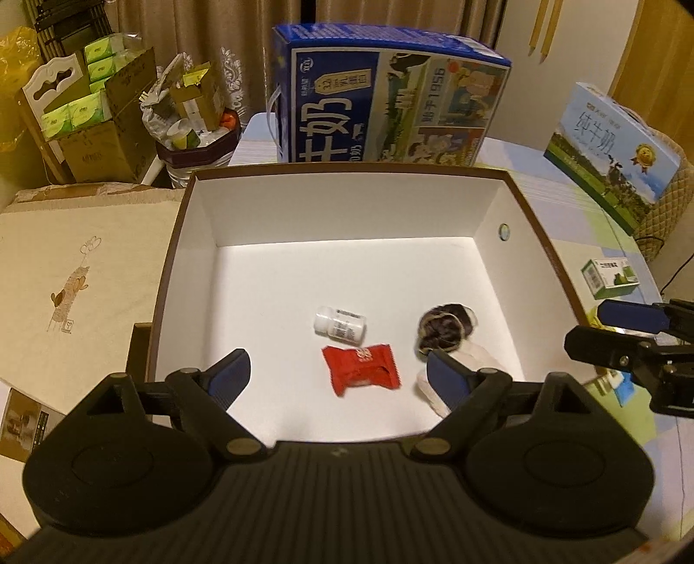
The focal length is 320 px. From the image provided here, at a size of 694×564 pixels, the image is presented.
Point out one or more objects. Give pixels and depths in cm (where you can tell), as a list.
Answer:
- dark rolled sock (445,332): 28.9 cm
- red snack packet (362,369): 28.6 cm
- brown-rimmed box (174,243): 23.9 cm
- white-lined box (198,243): 30.1 cm
- white sock (473,365)
- small white bottle (339,326): 30.7 cm

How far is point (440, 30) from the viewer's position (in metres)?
1.051

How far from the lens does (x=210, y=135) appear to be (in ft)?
3.008

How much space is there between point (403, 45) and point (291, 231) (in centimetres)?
24.6

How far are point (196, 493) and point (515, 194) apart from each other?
37.2cm

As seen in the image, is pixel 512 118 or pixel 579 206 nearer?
pixel 579 206

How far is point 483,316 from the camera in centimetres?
35.1

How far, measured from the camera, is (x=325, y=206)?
34.8 cm

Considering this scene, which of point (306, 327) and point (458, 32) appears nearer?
point (306, 327)

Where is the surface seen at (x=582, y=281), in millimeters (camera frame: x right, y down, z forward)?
(376, 11, 397)

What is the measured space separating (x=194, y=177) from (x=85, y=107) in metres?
0.783

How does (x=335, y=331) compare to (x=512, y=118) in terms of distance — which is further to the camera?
(x=512, y=118)

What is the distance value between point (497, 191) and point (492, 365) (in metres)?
0.202

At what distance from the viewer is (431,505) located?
4.1 cm

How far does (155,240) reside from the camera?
744 mm

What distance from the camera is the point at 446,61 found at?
291 mm

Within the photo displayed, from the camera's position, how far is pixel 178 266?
243 millimetres

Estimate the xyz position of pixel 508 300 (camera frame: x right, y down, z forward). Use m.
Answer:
(0.198, 0.031, 0.344)
